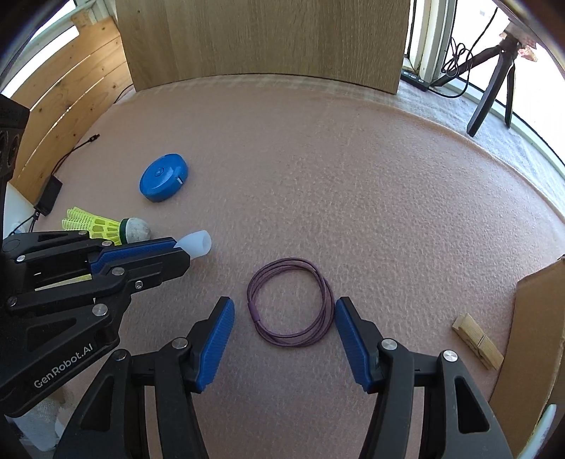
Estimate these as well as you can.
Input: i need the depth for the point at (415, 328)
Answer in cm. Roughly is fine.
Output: 11 centimeters
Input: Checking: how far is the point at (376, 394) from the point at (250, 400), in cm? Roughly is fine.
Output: 8 centimeters
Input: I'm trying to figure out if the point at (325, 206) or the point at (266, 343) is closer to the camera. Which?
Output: the point at (266, 343)
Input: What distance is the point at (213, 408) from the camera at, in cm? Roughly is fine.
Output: 10 centimeters
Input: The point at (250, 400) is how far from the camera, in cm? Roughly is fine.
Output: 11 centimeters
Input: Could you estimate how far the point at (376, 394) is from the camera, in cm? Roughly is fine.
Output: 10 centimeters
